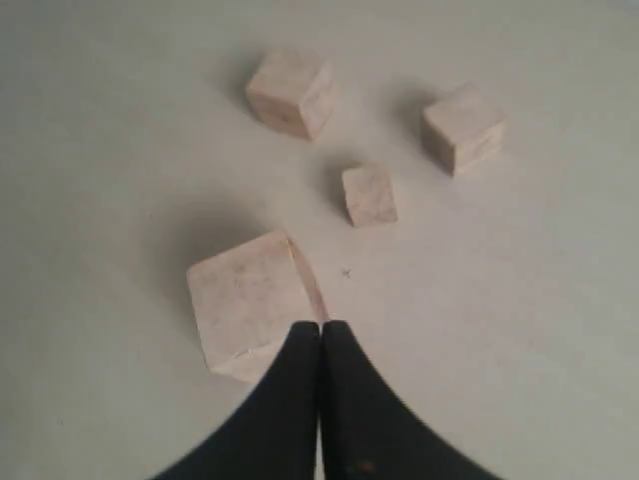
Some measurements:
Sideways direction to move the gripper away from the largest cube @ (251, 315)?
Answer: right
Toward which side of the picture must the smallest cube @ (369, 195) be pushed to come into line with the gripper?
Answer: left
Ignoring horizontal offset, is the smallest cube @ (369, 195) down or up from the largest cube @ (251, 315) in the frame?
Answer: up
